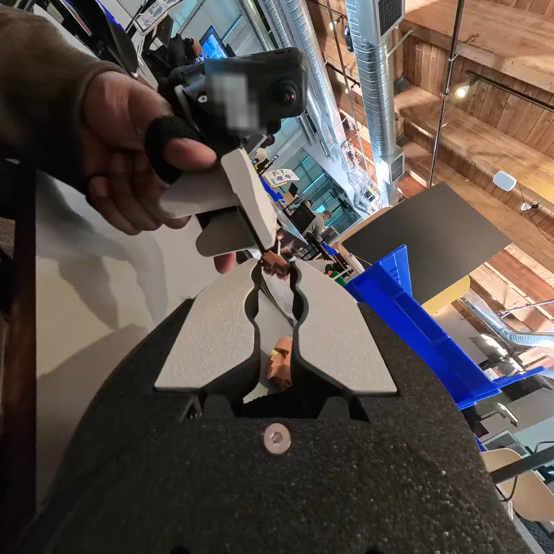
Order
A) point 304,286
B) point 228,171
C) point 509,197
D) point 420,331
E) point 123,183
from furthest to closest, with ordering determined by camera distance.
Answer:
1. point 509,197
2. point 420,331
3. point 123,183
4. point 228,171
5. point 304,286

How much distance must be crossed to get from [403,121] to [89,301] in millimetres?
5814

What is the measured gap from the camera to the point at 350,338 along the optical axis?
0.079 metres

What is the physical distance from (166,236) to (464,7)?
3.767 meters

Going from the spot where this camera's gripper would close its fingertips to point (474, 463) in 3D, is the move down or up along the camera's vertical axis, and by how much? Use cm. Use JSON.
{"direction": "down", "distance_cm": 4.9}

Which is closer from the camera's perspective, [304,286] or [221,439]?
[221,439]

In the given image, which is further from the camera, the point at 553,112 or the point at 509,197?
the point at 509,197

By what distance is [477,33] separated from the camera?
2.135 meters

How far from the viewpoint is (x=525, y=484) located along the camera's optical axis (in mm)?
1303

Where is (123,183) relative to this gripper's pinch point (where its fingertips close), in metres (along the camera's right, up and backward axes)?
(-0.109, 0.058, -0.021)

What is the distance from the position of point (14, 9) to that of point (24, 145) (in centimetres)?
7.3

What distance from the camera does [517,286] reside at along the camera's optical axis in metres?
4.431

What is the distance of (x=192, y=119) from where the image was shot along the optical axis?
13.9 cm

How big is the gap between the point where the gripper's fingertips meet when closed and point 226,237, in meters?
0.058

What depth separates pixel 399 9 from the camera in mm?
2217

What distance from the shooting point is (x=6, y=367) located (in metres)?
0.108

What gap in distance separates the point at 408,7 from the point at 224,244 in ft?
13.163

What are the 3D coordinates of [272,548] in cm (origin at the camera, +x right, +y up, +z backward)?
(-0.1, -4.3, -3.7)

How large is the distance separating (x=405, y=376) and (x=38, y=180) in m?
0.272

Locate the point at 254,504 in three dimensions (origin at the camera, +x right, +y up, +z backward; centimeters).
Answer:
(-0.4, -4.0, -4.1)

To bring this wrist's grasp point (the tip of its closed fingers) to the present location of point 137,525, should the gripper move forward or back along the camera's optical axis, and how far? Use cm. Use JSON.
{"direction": "back", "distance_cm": 10.6}

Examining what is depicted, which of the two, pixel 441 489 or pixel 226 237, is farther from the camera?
pixel 226 237

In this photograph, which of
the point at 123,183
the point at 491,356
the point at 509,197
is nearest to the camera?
the point at 123,183

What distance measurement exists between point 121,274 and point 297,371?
0.582 feet

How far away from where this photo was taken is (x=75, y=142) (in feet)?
0.501

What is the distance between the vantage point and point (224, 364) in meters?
0.069

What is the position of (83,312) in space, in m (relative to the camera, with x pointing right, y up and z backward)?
(-0.121, -0.022, -0.145)
